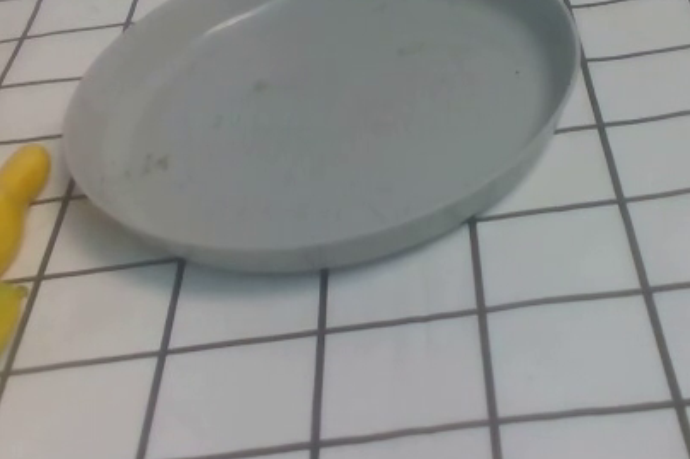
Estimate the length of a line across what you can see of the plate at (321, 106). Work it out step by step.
Actual span ~ 18.7 cm
Opposite edges: (72, 171), (577, 45)
Apparent span = sqrt((577 - 72)**2 + (171 - 45)**2) = 520 px
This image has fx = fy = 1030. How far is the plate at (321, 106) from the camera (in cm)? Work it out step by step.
Depth = focal length * actual span / apparent span = 1030 * 18.7 / 520 = 37.0 cm
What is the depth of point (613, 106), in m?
0.376
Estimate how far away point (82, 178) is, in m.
0.363
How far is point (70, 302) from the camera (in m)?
0.336
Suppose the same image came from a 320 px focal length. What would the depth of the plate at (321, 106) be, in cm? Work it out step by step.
Depth = focal length * actual span / apparent span = 320 * 18.7 / 520 = 11.5 cm
